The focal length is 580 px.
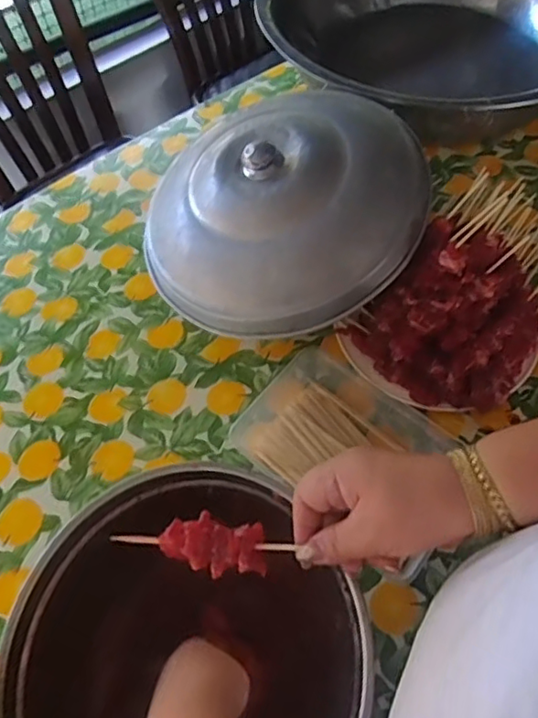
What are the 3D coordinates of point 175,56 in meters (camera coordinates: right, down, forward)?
(-0.256, -0.827, 1.482)

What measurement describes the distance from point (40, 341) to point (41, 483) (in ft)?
0.639

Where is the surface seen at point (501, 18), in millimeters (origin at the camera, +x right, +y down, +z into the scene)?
(492, -718, 1125)

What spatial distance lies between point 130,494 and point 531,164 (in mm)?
782

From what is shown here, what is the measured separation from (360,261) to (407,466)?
0.946ft

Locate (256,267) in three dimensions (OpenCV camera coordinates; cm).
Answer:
(-1.3, -10.5, 64.0)

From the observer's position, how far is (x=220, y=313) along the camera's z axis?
2.197ft

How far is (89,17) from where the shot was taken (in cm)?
146.5

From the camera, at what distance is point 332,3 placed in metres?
1.057

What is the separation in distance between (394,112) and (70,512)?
628 millimetres

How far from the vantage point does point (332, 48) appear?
1050 millimetres

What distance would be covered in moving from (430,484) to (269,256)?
0.324m

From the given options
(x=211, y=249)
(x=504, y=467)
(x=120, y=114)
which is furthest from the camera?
(x=120, y=114)

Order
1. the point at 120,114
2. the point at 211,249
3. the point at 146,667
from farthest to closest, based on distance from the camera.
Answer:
the point at 120,114, the point at 211,249, the point at 146,667

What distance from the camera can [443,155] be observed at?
915mm

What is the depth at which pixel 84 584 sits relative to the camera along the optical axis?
59.8 centimetres

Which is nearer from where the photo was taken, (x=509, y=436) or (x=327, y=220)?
(x=509, y=436)

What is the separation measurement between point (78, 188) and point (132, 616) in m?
0.645

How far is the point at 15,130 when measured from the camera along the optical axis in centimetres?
130.1

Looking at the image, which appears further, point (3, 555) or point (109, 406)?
point (109, 406)

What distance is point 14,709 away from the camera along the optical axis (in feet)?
1.548

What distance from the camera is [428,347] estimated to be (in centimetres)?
65.9
